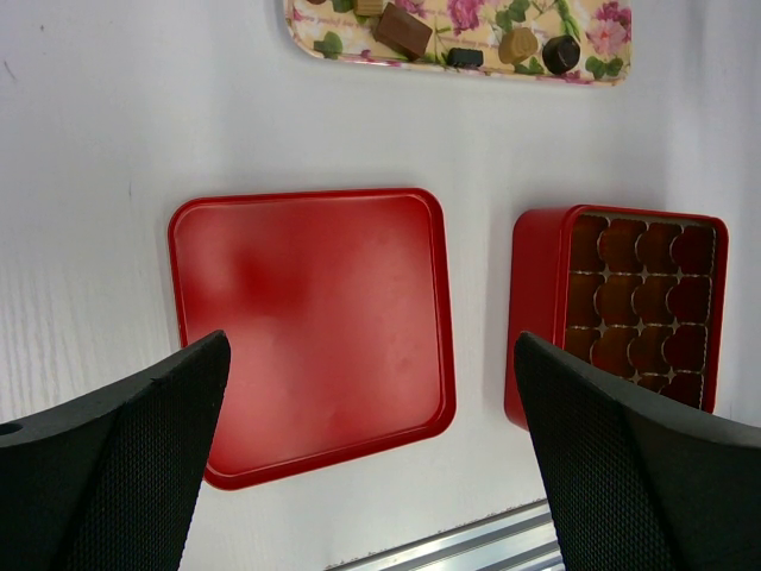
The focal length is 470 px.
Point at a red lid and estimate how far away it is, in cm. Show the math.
Position in the image: (324, 284)
Opposite edges: (302, 194), (327, 464)
Span in pixels = √((327 - 302)² + (464 - 194)²) = 271 px
Physical span ≈ 18.7 cm
Distance from the camera = focal length · physical span / span in pixels = 470 · 18.7 / 271 = 32.4 cm
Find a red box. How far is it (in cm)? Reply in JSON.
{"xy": [620, 286], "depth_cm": 36.5}
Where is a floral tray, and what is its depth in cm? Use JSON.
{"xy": [328, 30], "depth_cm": 30.4}
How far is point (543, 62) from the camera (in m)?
0.37
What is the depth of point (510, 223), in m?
0.38
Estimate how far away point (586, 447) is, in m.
0.10
